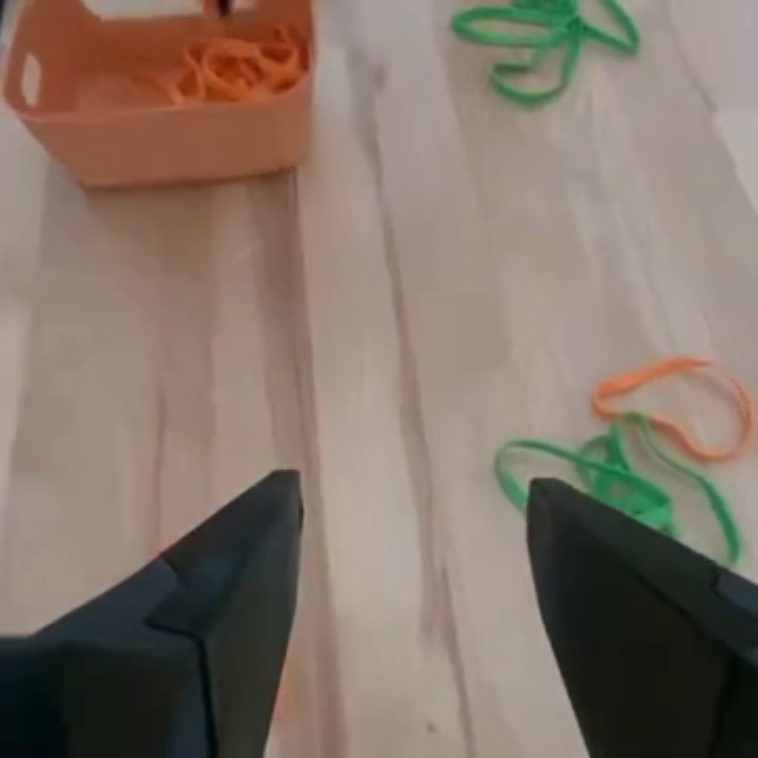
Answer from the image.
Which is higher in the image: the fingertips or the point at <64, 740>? The fingertips.
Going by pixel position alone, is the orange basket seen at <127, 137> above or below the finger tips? Above.
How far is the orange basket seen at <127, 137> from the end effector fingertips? 29 cm.
